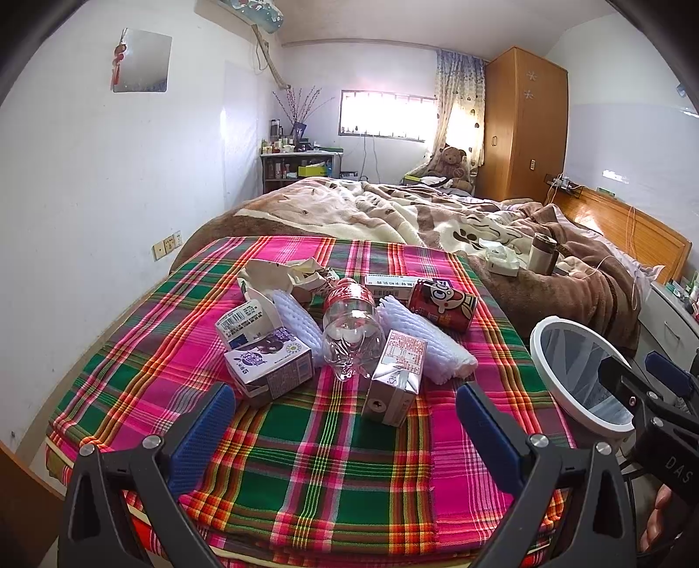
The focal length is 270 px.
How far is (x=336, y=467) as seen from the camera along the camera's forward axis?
0.179 metres

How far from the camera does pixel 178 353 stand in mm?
270

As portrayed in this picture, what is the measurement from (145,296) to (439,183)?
2431mm

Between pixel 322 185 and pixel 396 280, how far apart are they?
1245 millimetres

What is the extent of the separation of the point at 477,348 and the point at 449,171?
2525mm

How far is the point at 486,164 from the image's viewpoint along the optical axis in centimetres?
205.4

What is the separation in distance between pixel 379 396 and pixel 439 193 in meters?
1.709

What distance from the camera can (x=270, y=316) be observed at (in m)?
0.265

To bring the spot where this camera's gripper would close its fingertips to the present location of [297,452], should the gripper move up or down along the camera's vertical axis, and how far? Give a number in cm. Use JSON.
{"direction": "down", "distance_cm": 7.9}

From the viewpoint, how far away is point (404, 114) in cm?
214.9

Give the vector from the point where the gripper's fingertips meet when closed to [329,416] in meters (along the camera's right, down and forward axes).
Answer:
(-0.015, 0.060, 0.092)

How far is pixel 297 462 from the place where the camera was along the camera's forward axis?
0.591 feet

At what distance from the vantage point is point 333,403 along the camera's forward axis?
23.6 centimetres

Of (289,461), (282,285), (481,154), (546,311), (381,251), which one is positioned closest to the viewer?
(289,461)

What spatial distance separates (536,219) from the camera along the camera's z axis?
1.180 m

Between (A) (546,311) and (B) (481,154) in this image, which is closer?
(A) (546,311)

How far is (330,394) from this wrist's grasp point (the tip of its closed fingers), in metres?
0.124

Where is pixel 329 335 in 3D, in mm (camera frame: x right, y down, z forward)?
(-16, 25, 247)

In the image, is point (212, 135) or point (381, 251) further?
point (212, 135)

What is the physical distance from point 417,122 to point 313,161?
114.5 cm

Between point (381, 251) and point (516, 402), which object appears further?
point (381, 251)

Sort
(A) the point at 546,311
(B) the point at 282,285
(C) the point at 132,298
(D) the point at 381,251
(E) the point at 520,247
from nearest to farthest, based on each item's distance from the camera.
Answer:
(B) the point at 282,285
(D) the point at 381,251
(A) the point at 546,311
(E) the point at 520,247
(C) the point at 132,298

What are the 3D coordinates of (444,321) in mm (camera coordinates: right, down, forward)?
(121, 17, 320)

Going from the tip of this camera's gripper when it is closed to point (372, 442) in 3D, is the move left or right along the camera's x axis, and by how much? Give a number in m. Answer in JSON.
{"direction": "right", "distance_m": 0.021}

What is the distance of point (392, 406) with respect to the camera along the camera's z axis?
197 mm

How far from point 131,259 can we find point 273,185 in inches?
66.21

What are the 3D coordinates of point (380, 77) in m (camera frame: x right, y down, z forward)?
(0.338, -2.301, 1.936)
